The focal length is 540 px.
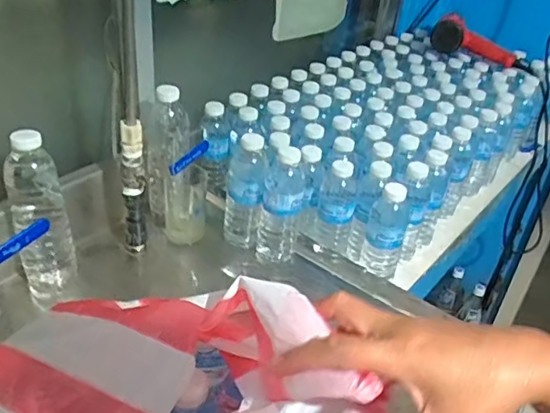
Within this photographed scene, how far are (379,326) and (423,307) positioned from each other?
1.361 ft

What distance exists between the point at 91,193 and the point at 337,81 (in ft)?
1.720

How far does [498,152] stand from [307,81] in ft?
1.352

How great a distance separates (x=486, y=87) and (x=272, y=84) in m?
0.460

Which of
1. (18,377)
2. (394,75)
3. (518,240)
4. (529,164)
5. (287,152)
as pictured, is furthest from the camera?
(518,240)

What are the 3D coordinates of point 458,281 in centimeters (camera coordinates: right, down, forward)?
(57.1, 23.4, 165.5)

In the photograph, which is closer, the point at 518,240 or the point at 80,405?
the point at 80,405

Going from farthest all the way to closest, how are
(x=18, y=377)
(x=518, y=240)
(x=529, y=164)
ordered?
(x=518, y=240), (x=529, y=164), (x=18, y=377)

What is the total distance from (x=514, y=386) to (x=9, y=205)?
1.983 feet

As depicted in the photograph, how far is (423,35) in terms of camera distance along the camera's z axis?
4.259 ft

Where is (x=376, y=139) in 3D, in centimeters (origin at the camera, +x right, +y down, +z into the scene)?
(16.2, -10.6, 85.8)

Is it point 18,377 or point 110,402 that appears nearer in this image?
point 110,402

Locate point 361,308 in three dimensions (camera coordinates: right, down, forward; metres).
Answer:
(0.056, 0.066, 0.349)

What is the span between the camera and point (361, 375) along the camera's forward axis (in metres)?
0.319

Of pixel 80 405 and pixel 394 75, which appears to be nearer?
pixel 80 405

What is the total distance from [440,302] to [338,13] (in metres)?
0.988

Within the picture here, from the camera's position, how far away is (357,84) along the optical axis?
104.5cm

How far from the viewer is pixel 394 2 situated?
136.5 cm

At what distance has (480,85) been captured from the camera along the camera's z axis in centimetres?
112.3

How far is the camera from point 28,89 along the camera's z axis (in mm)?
791

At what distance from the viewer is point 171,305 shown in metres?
0.392

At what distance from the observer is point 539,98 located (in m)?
1.165

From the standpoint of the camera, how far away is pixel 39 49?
2.570 ft
